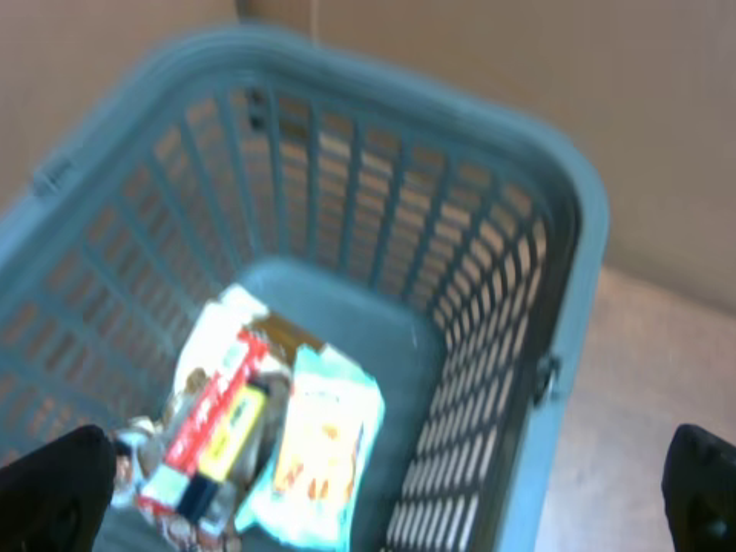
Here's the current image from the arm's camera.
The gripper's remaining advance to be level with the basket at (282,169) is 33.7cm.
Relative to my fingers, the basket is on my left.
